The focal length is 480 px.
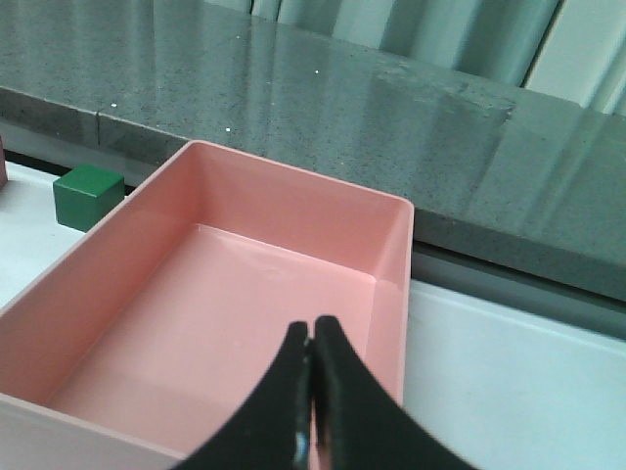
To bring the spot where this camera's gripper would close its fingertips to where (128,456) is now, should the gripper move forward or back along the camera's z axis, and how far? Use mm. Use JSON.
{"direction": "forward", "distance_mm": 127}

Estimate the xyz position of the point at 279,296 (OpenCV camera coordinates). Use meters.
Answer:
(-0.038, 0.071, 0.478)

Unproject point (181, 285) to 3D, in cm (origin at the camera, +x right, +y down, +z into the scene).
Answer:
(-13.1, 5.9, 46.4)

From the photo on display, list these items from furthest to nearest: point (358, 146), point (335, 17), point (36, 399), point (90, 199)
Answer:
point (335, 17) → point (358, 146) → point (90, 199) → point (36, 399)

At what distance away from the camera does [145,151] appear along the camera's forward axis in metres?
0.531

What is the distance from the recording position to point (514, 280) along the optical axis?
0.532 m

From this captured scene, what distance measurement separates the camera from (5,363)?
293 mm

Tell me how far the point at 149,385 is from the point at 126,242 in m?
0.117

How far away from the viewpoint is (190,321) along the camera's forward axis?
42.8 centimetres

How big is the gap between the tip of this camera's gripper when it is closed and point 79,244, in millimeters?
280

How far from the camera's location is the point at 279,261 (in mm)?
522

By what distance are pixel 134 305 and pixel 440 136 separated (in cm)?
46.8

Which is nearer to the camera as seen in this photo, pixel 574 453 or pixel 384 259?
pixel 574 453

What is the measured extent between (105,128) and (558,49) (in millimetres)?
868

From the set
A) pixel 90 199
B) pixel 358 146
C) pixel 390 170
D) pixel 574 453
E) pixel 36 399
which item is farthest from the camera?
pixel 358 146

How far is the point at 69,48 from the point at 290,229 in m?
0.412

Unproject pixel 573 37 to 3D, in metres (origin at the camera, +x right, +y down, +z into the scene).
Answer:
(0.500, -0.364, 0.940)

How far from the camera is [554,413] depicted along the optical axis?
433 mm

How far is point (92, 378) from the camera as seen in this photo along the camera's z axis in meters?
0.364

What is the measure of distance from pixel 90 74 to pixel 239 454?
63.6 centimetres

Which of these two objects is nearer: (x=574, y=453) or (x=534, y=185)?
(x=574, y=453)

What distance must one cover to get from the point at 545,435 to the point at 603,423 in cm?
6.7

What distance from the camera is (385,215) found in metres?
0.496

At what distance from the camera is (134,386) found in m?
0.365

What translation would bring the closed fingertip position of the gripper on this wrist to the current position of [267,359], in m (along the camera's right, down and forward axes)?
(-0.043, 0.083, 0.293)

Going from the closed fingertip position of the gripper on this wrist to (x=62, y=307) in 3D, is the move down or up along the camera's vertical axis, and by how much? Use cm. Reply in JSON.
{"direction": "down", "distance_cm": 2.6}

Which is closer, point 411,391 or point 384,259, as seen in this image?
point 411,391
